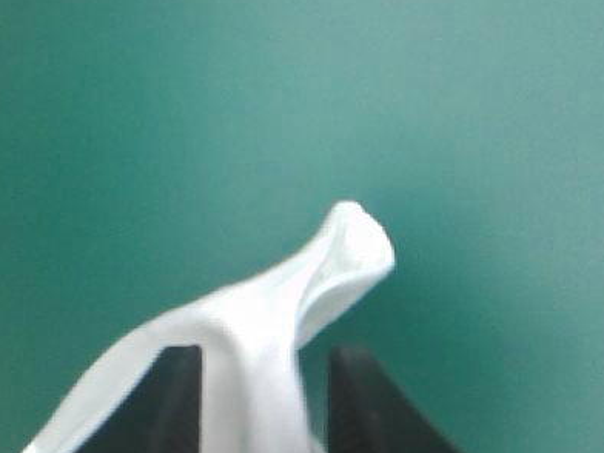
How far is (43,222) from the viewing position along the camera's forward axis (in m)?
0.220

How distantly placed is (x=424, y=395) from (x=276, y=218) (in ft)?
0.202

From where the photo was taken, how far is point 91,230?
218 mm

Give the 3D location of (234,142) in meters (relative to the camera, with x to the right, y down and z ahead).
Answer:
(-0.019, -0.024, 0.212)

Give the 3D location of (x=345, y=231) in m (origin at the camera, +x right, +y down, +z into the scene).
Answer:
(0.012, 0.001, 0.207)

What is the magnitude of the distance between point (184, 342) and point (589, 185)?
0.373 ft

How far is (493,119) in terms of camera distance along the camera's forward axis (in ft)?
0.667

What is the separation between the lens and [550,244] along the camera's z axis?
20.2 centimetres

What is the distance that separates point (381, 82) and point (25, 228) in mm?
111

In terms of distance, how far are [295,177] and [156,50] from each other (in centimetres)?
5.5

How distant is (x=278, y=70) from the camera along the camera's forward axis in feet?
0.691

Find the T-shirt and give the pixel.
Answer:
(258, 332)

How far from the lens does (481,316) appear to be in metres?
0.204

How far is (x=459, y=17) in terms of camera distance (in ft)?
0.670

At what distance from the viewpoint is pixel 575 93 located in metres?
0.201
